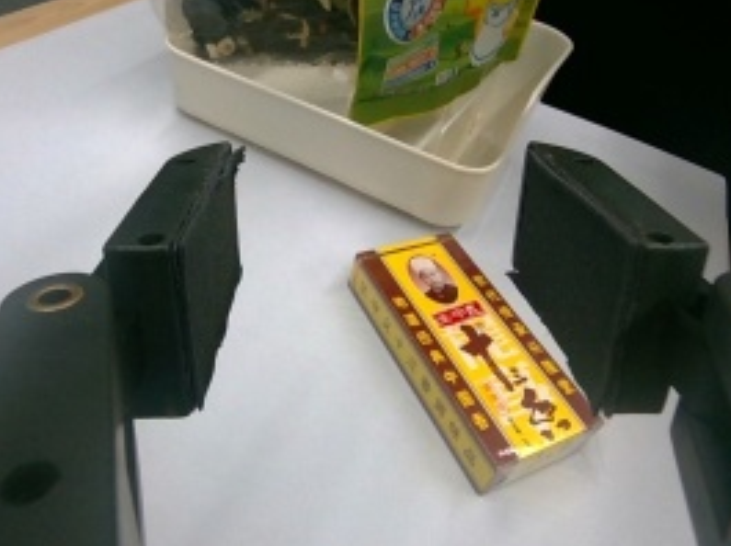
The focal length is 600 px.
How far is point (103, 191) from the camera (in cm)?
33.3
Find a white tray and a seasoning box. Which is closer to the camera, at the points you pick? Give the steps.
White tray: at (420, 164), depth ≈ 32.8 cm
Seasoning box: at (506, 403), depth ≈ 24.8 cm
Depths: 24.8 < 32.8
Answer: seasoning box
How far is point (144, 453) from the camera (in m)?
0.227
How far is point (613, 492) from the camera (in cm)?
25.2
